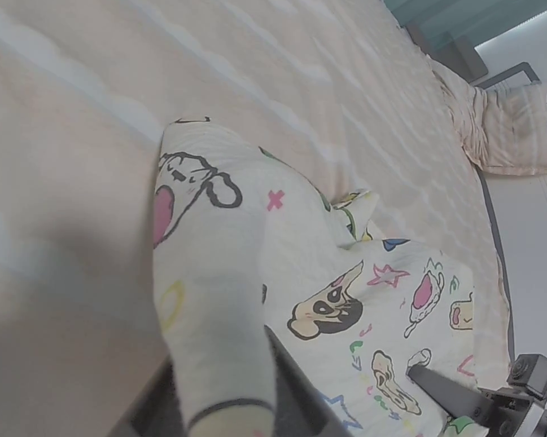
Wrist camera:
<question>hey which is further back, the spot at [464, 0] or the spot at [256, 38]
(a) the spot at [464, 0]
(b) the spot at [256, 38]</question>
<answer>(a)</answer>
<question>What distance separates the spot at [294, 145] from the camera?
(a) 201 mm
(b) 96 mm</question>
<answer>(a)</answer>
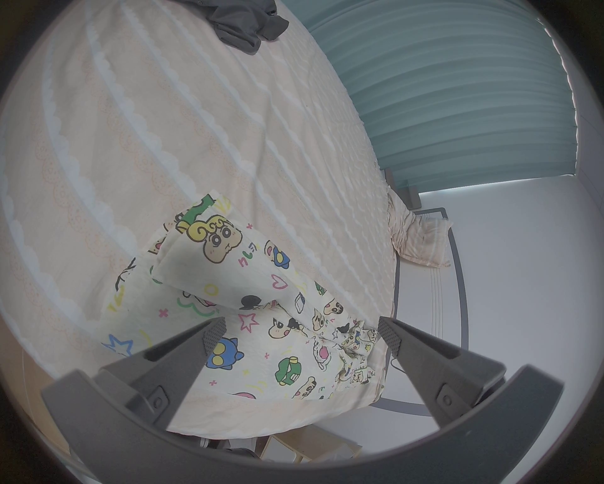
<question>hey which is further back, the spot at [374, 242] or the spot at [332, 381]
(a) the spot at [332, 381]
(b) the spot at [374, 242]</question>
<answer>(b)</answer>
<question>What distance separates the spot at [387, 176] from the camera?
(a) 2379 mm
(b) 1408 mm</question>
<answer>(b)</answer>
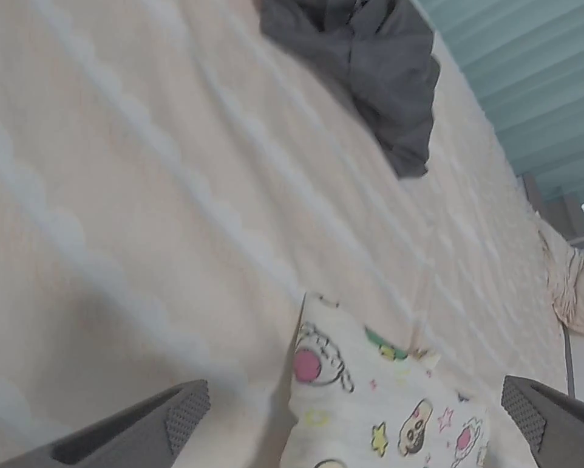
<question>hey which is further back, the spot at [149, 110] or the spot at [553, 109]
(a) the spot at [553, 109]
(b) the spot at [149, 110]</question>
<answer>(a)</answer>
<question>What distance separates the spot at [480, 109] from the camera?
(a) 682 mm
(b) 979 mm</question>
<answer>(b)</answer>
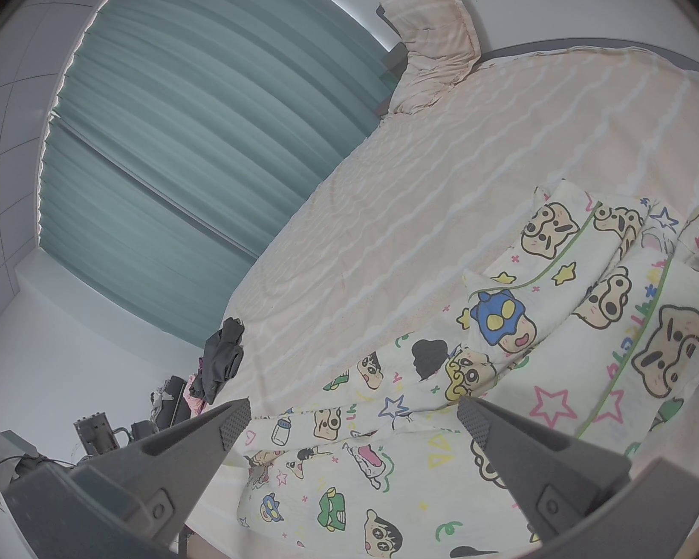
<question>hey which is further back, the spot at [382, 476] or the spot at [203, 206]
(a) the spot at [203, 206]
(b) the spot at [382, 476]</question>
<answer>(a)</answer>
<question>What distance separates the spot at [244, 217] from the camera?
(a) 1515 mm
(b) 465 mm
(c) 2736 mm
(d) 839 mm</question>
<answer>(a)</answer>
